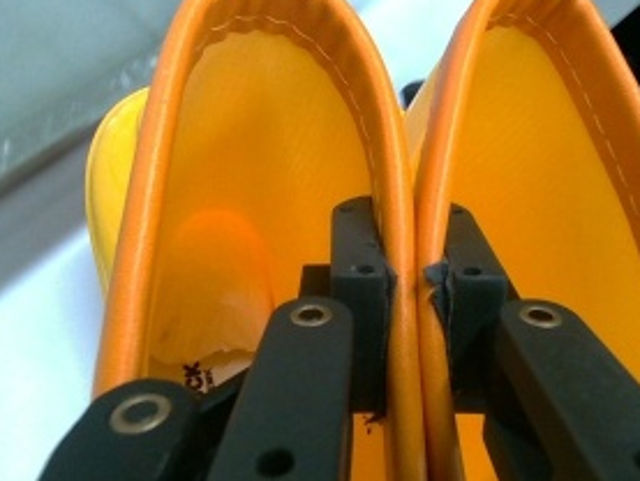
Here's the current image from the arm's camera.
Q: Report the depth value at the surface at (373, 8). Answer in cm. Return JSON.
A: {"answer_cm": 45}
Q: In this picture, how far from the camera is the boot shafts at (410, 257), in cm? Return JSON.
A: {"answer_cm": 9}
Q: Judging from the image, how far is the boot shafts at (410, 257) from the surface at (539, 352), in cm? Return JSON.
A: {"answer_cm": 3}
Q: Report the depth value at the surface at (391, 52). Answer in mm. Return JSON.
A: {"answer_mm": 445}
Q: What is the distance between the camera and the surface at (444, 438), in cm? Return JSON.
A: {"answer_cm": 8}
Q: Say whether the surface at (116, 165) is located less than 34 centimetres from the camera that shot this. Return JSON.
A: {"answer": true}
